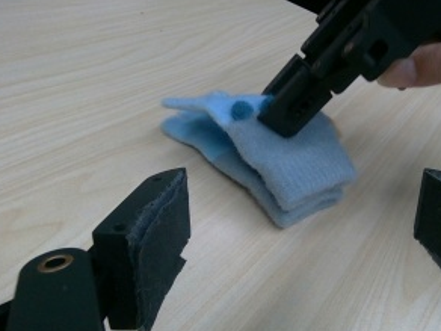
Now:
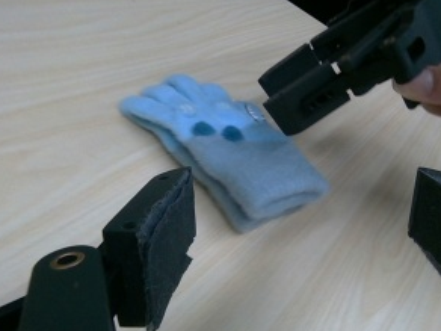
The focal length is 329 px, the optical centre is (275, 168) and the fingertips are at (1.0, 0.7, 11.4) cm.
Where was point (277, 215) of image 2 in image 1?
[313, 210]
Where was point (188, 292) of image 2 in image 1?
[228, 294]
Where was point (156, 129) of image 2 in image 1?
[196, 139]
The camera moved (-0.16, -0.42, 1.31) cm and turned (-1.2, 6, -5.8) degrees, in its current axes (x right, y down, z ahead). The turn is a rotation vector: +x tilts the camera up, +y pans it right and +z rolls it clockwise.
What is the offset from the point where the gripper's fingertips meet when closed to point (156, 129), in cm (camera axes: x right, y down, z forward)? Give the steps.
Match in image 1: (196, 139)
Lens distortion: small
Without the rotation = (196, 139) rotated by (1.2, -6, 5.8) degrees = (162, 121)
Parallax in y = 121 - 129 = -8 px, too small to triangulate
Depth by eye ~ 20.4 cm
Right of the camera = (x - centre x) * depth / focal length = (156 - 275) * 20.4 / 329 = -7.4 cm
Down from the camera = (y - centre y) * depth / focal length = (129 - 168) * 20.4 / 329 = -2.4 cm
From the fingertips = (right, down, depth) - fingertips = (-7.4, -2.4, 20.4) - (1.0, 0.7, 11.4) = (-8.4, -3.1, 9.0) cm
Between the fingers? no
